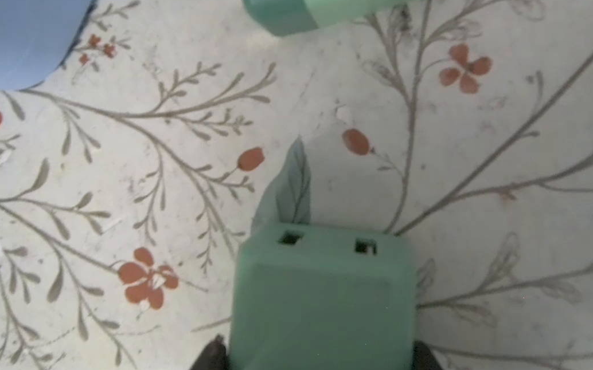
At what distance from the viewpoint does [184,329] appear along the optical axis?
0.126m

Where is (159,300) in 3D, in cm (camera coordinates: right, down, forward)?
(-4.2, 3.3, 12.7)

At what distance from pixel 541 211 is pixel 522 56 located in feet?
0.122

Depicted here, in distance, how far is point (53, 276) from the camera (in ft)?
0.443

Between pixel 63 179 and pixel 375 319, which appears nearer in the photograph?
pixel 375 319

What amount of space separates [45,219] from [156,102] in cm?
5.4

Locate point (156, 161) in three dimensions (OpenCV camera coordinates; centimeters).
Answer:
(-4.2, -0.7, 12.0)

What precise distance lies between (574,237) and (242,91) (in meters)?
0.095

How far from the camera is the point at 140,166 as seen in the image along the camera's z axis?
0.122 m

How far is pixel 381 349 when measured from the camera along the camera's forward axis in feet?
0.274

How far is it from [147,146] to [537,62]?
0.111 meters

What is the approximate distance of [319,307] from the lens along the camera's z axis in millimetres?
85

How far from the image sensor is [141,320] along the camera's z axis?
0.424 feet

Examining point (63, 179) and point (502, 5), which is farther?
point (63, 179)

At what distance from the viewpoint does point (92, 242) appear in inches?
5.10

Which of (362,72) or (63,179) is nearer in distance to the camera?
(362,72)

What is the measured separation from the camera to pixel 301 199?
0.111 m
